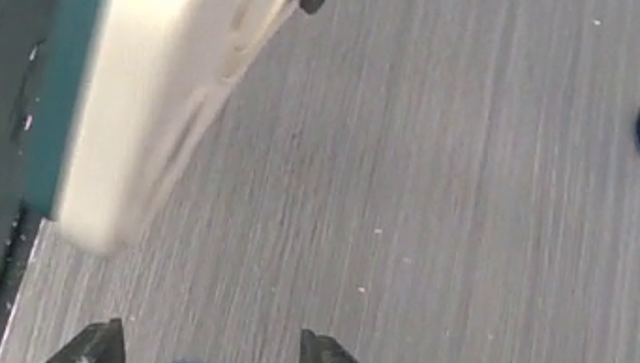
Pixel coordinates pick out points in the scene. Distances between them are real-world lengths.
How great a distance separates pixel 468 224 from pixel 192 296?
16.6 cm

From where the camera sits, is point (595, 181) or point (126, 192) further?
point (595, 181)

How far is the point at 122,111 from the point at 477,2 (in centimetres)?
42.6

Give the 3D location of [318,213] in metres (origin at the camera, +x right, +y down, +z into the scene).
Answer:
(-0.002, 0.018, 0.449)

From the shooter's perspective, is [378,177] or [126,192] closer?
[126,192]

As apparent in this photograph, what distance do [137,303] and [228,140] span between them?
0.337 feet

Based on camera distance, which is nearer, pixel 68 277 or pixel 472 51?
pixel 68 277

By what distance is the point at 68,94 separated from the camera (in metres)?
0.13

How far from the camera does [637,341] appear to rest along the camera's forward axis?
0.49 meters

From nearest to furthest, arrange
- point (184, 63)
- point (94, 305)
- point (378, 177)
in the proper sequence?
point (184, 63) < point (94, 305) < point (378, 177)

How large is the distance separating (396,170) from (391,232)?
3.7cm

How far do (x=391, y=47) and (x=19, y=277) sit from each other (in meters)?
0.25

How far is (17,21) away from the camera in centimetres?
42.4

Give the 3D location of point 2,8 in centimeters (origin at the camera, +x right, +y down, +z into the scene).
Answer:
(-16.9, -9.2, 42.2)

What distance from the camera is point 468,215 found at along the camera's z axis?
0.48 m

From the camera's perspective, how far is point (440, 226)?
470mm

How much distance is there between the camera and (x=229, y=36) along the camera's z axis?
5.71 inches

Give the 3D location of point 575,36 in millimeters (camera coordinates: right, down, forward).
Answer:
(157, -89, 538)

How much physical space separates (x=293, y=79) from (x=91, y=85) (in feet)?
1.13

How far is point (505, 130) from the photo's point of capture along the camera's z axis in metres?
0.50

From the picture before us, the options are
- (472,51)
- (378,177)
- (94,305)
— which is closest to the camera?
(94,305)

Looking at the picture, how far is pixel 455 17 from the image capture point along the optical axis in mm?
514

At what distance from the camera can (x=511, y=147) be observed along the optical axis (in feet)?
1.64
